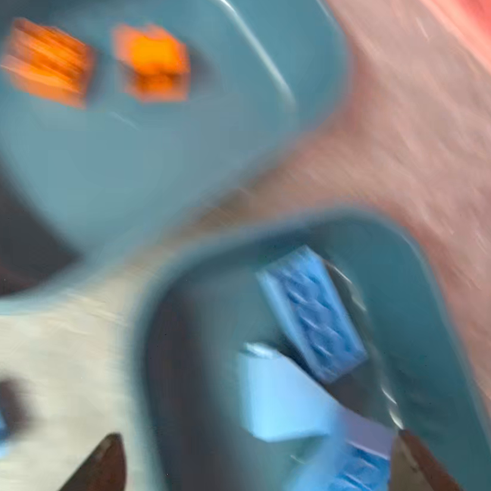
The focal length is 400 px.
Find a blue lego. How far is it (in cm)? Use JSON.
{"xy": [295, 281], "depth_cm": 24.0}
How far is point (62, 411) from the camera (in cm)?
21.4
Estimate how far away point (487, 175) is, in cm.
32.6
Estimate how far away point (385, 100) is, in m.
0.318
